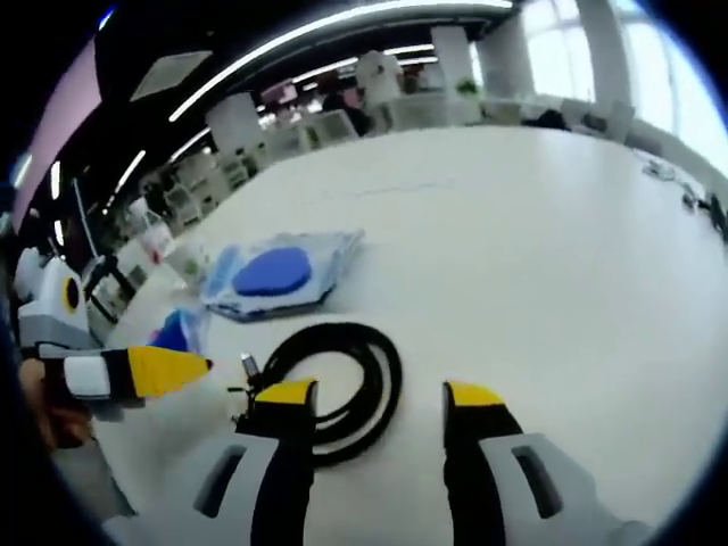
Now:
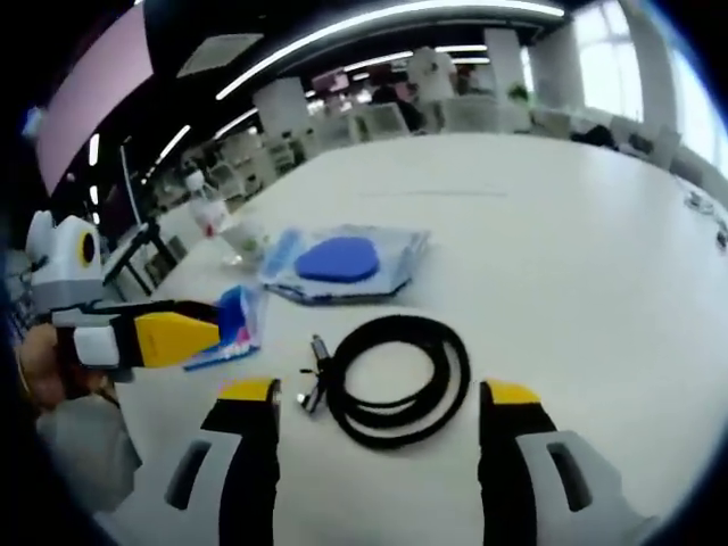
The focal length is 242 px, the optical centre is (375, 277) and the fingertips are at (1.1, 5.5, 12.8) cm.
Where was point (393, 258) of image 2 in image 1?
[323, 264]
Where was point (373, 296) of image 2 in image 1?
[302, 305]
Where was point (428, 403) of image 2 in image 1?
[362, 412]
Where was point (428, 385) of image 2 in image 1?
[358, 392]
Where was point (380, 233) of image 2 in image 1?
[312, 240]
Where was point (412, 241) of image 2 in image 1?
[343, 244]
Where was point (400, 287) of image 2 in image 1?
[327, 293]
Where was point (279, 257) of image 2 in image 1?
[219, 276]
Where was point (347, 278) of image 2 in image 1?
[280, 289]
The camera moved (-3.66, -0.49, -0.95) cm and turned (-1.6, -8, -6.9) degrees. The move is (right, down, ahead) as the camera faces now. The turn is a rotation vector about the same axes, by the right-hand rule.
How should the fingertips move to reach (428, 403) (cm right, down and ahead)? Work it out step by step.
Same point in image 1: (362, 412)
Lens distortion: too large to triangulate
Depth by eye ≈ 14.4 cm
Right of the camera ≈ 3.6 cm
Down from the camera ≈ 8.4 cm
From the fingertips = (right, down, depth) - fingertips = (3.6, 8.4, 14.4) - (1.1, 5.5, 12.8) = (2.5, 2.9, 1.6) cm
Would the fingertips close on that exact spot? no
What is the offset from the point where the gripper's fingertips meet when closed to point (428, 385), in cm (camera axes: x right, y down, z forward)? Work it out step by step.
Same point in image 1: (358, 392)
Lens distortion: too large to triangulate
Depth by eye ≈ 15.3 cm
Right of the camera ≈ 3.7 cm
Down from the camera ≈ 7.4 cm
From the fingertips = (right, down, depth) - fingertips = (3.7, 7.4, 15.3) - (1.1, 5.5, 12.8) = (2.6, 1.9, 2.5) cm
Would the fingertips close on that exact spot? no
